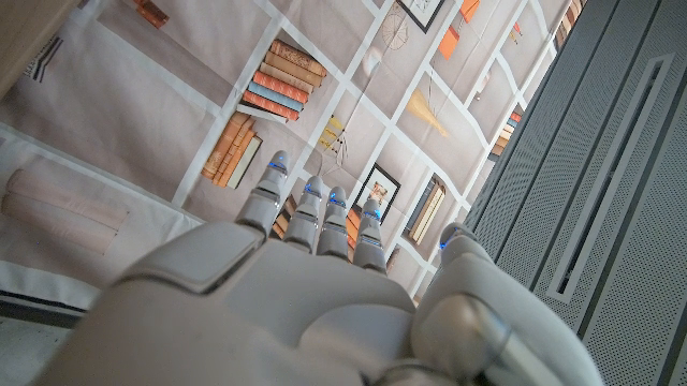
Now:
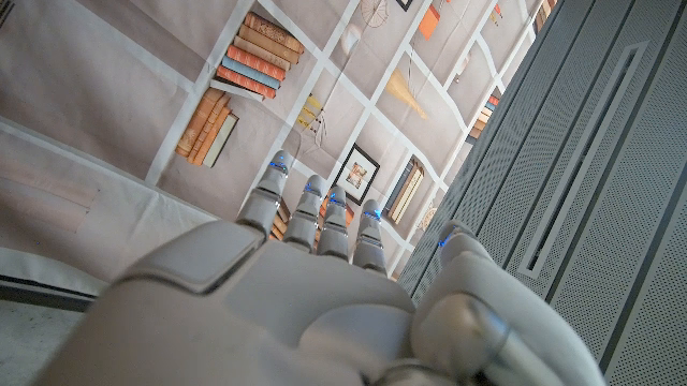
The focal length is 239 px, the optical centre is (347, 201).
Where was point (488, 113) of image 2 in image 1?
[511, 130]
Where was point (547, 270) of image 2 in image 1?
[580, 294]
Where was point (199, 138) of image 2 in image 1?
[224, 161]
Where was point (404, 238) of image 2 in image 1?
[425, 259]
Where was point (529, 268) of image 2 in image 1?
[560, 291]
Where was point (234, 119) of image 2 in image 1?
[258, 141]
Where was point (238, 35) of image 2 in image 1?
[264, 62]
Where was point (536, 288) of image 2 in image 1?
[568, 314]
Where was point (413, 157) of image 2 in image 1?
[435, 175]
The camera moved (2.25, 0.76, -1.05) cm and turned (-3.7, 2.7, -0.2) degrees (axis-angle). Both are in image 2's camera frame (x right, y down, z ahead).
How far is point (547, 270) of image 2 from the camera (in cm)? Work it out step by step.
Same point in image 1: (580, 294)
Lens distortion: small
With the camera's turn undone = (580, 294) rotated by (3.7, -2.7, 0.2) degrees = (554, 274)
Shift in x = 554 − 547 = 7 px, too small to triangulate
Depth by eye ≈ 103.9 cm
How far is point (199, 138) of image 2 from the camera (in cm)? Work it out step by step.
Same point in image 1: (224, 161)
Lens distortion: small
With the camera's turn undone = (224, 161) rotated by (3.7, -2.7, 0.2) degrees = (208, 143)
Shift in x = 208 − 199 = 9 px, too small to triangulate
Depth by eye ≈ 43.7 cm
